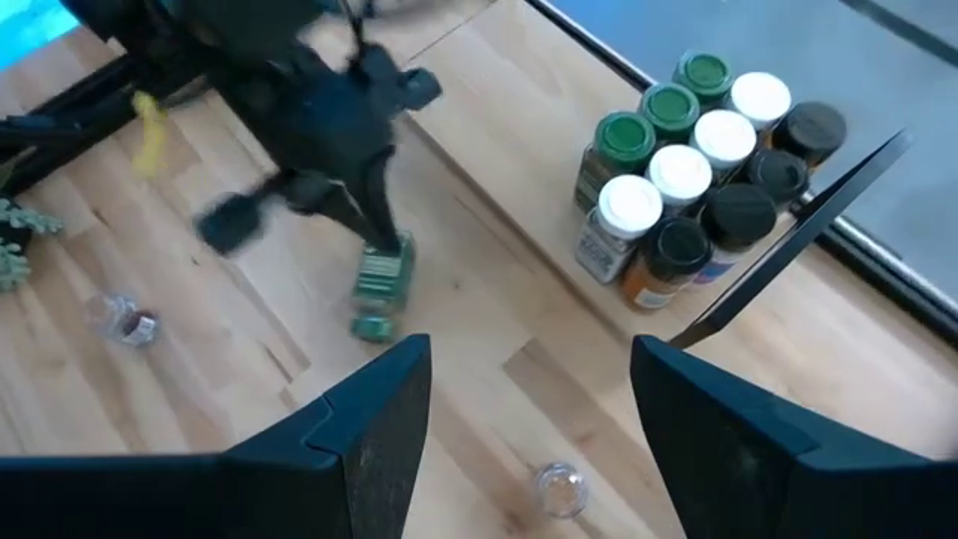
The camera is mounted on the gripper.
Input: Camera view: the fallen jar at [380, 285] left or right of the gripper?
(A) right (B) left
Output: B
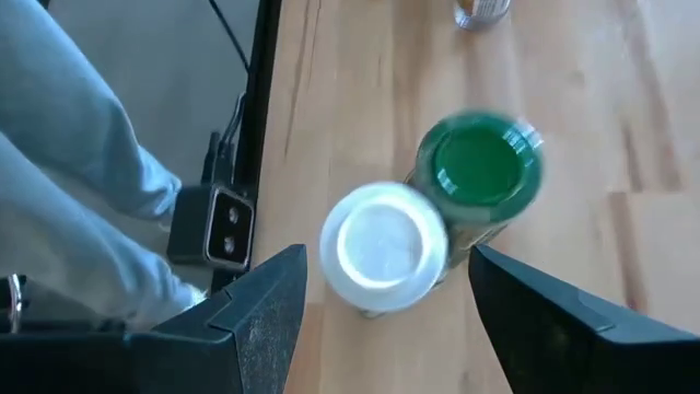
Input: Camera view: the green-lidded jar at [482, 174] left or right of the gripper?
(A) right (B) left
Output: A
